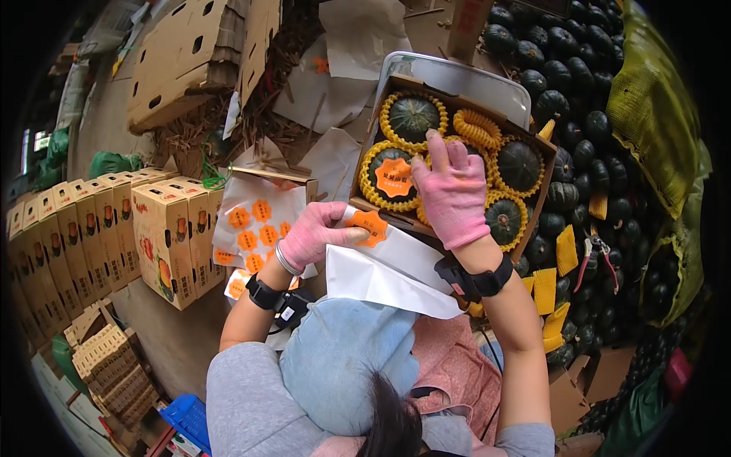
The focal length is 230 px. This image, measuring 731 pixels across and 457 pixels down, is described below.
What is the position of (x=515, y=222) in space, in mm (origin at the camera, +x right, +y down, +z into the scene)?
(251, -15, 319)

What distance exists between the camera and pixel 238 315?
285 mm

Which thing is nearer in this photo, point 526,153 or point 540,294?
point 526,153

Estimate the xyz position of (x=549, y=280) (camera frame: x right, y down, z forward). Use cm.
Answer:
(46.2, 11.9, 42.1)

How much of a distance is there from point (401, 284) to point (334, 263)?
0.296ft

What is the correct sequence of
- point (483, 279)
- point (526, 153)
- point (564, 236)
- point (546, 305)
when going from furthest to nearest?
1. point (546, 305)
2. point (564, 236)
3. point (526, 153)
4. point (483, 279)

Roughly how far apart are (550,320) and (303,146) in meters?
0.789

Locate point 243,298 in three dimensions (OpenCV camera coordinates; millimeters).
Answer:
(-168, 96, 296)

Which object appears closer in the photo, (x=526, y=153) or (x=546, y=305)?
(x=526, y=153)

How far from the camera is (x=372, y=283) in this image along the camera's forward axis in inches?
10.41

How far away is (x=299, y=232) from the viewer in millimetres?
295

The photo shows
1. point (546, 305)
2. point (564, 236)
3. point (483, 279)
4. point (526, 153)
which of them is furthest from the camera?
point (546, 305)

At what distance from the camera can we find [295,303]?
0.307m

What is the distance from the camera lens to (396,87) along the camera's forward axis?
0.313 meters

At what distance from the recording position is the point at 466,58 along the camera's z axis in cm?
34.4

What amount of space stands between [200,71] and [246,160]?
274mm

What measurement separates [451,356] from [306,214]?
37.9cm

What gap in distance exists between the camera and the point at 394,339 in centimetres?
21.5

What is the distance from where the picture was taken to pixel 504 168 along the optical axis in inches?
12.01

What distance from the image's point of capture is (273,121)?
484 mm

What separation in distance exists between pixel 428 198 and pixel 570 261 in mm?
461

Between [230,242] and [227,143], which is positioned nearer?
[227,143]

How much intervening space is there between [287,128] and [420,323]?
51.3 cm
